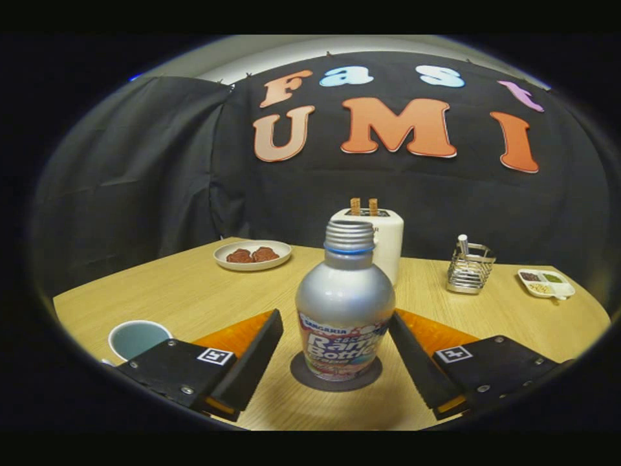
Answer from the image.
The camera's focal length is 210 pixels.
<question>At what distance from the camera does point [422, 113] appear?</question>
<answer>The camera is 0.464 m from point [422, 113].</answer>
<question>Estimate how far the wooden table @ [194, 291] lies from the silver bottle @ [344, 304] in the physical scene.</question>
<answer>~0.350 m</answer>
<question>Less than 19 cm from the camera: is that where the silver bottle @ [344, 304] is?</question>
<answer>Yes</answer>
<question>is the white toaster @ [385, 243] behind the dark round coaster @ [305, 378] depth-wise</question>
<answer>Yes</answer>
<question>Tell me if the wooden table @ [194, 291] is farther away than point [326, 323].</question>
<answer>Yes</answer>
